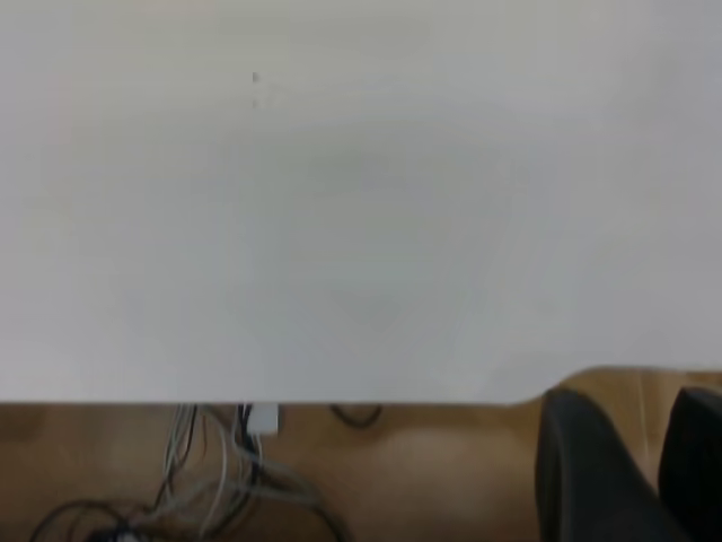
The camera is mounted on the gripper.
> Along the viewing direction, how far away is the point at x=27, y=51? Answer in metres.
0.512
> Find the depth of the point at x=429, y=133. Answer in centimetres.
49.8
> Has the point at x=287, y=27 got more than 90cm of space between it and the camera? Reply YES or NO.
NO
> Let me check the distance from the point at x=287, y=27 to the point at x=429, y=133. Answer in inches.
5.3
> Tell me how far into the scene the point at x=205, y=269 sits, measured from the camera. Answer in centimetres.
47.7
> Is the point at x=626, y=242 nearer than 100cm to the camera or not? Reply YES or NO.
YES
